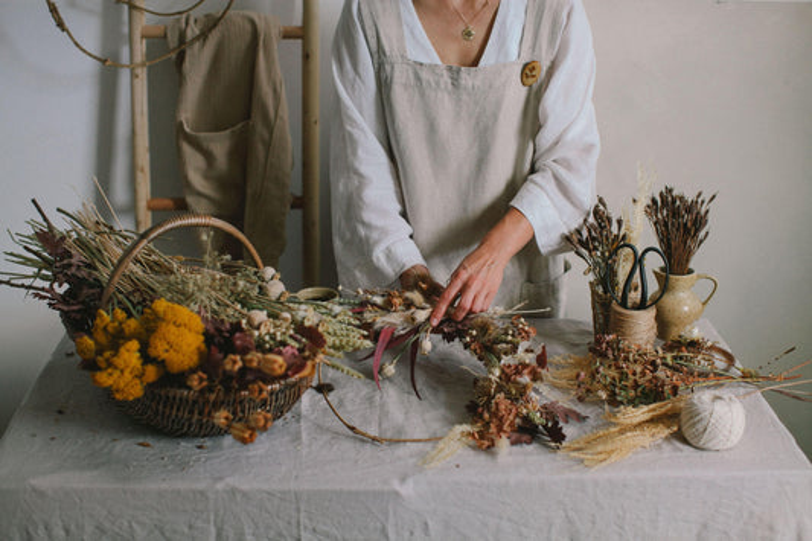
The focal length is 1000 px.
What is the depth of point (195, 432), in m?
1.475
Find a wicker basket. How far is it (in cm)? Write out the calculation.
Position in the image: (203, 401)
Edges: (157, 224), (223, 433)
Size in the image = sqrt((223 - 157)^2 + (433 - 224)^2) = 219 px
Physical size ≈ 31.5 cm
Distance from the camera = focal length * physical size / size in the image = 1000 * 31.5 / 219 = 143.8 cm
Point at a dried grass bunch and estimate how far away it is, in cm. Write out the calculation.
Position in the image: (599, 244)
Edges: (597, 198), (601, 291)
Size in the image = sqrt((601 - 597)^2 + (291 - 198)^2) = 93 px
Physical size ≈ 16.1 cm
Distance from the camera = focal length * physical size / size in the image = 1000 * 16.1 / 93 = 173.1 cm
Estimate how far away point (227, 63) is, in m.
2.146
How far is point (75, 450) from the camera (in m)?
1.464
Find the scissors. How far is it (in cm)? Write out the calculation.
Position in the image: (642, 273)
Edges: (634, 308), (643, 250)
Size in the image = sqrt((643 - 634)^2 + (308 - 250)^2) = 59 px
Physical size ≈ 9.7 cm
Distance from the camera = focal length * physical size / size in the image = 1000 * 9.7 / 59 = 164.4 cm
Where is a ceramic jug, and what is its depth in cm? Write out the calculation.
Position in the image: (680, 302)
Edges: (661, 339), (693, 272)
Size in the image = sqrt((693 - 661)^2 + (339 - 272)^2) = 74 px
Physical size ≈ 12.9 cm
Distance from the camera = focal length * physical size / size in the image = 1000 * 12.9 / 74 = 174.3 cm
